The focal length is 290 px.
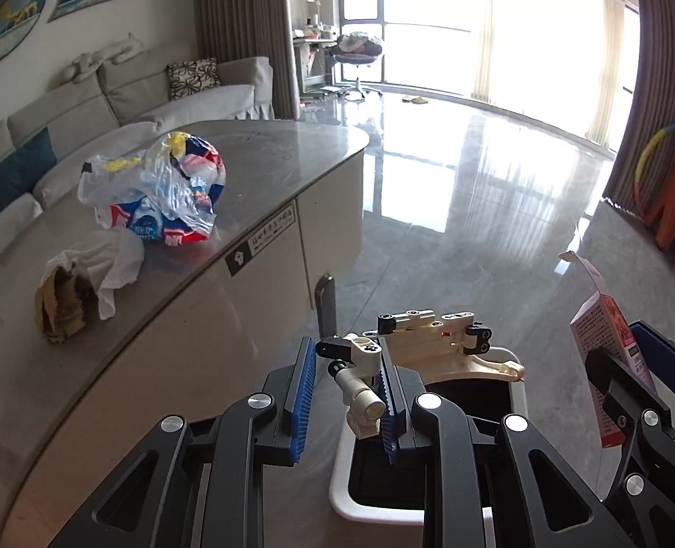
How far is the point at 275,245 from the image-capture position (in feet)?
1.15

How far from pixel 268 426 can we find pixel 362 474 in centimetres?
24.6

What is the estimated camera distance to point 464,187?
1.24 meters

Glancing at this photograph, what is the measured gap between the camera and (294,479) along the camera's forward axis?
445mm

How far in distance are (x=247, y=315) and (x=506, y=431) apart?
0.33m

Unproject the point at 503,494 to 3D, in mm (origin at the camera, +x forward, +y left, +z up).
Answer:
(46, -40, -53)

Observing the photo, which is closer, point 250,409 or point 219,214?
point 250,409

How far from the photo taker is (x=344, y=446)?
246 millimetres

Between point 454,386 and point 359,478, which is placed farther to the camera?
point 454,386

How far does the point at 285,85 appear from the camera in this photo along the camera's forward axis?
187.5 centimetres

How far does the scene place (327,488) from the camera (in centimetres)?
43.2

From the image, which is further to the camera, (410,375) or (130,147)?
(130,147)

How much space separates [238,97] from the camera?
1553 millimetres

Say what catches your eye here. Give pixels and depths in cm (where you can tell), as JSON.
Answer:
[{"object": "brown paper wad", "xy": [60, 305]}, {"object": "white tissue", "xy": [109, 265], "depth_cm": 22.0}, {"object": "grey sofa", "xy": [151, 91], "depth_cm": 143.4}, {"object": "grey counter", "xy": [264, 152], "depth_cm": 45.5}, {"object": "white trash bin", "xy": [378, 512], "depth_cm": 19.6}, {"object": "desk chair", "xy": [356, 58], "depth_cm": 254.8}]

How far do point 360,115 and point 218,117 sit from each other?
4.240 feet

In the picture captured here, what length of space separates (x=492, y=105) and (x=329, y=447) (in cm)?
371.8

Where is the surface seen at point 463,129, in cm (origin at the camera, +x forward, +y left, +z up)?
(200.5, -102.8, 118.7)

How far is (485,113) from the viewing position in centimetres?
263.0
